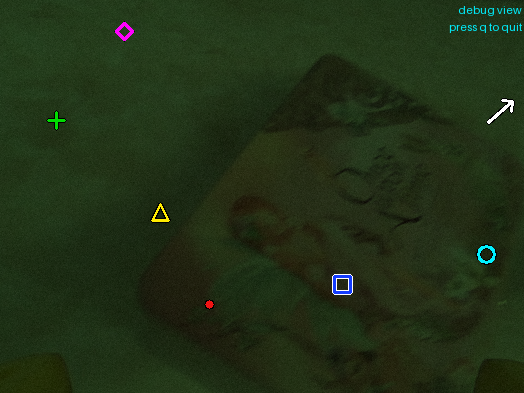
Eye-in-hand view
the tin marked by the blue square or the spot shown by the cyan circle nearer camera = The tin marked by the blue square.
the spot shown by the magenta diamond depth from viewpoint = 0.423 m.
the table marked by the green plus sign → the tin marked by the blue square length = 0.260 m.
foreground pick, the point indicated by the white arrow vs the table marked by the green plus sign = The table marked by the green plus sign.
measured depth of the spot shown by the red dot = 0.205 m.
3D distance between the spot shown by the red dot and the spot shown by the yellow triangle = 0.135 m.
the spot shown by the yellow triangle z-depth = 0.324 m.
